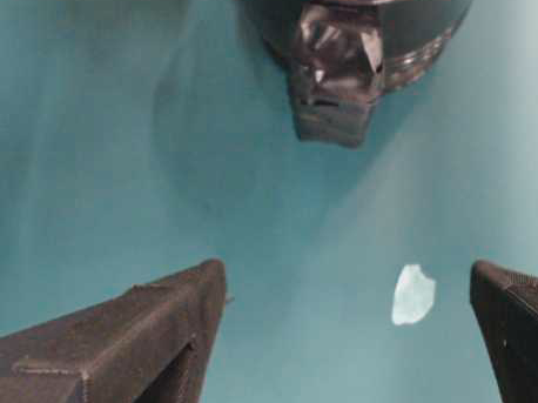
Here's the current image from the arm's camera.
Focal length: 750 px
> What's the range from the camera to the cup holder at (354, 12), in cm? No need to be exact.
17 cm
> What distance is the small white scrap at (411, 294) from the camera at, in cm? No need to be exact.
23 cm
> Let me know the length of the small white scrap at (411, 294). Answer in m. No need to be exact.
0.02 m
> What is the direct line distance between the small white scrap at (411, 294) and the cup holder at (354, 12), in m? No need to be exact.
0.09 m
